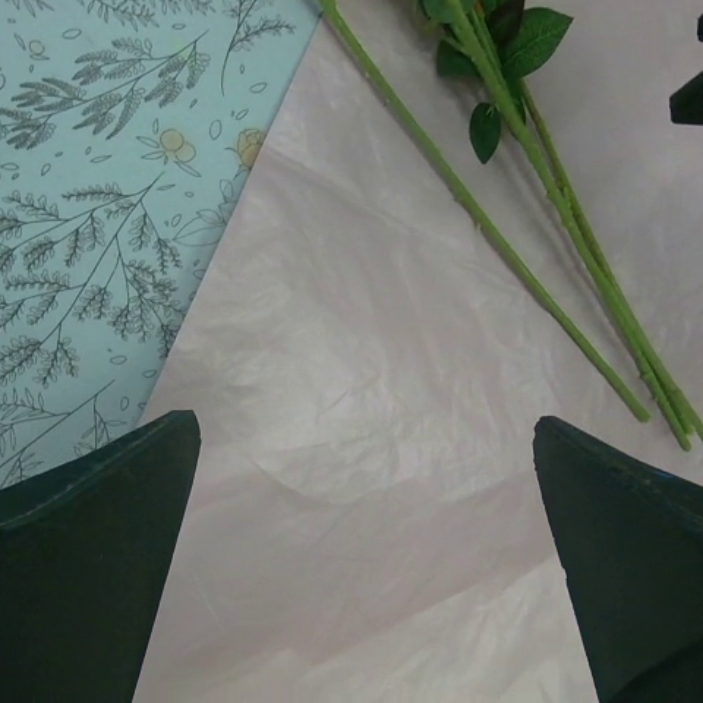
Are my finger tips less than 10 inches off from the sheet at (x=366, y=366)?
yes
